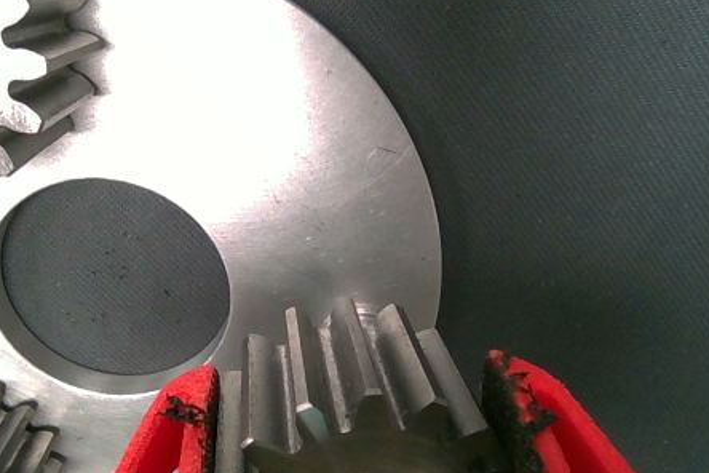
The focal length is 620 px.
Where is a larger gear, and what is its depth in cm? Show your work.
Location: (360, 461)
Endpoints: (217, 453), (500, 453)
Span in pixels = 500 - 217 = 283 px
Real span ~ 3.8 cm
Depth = focal length * real span / span in pixels = 620 * 3.8 / 283 = 8.3 cm
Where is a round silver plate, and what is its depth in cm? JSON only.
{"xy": [235, 109], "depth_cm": 11.4}
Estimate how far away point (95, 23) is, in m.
0.11
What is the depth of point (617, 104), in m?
0.12
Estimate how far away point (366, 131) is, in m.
0.12
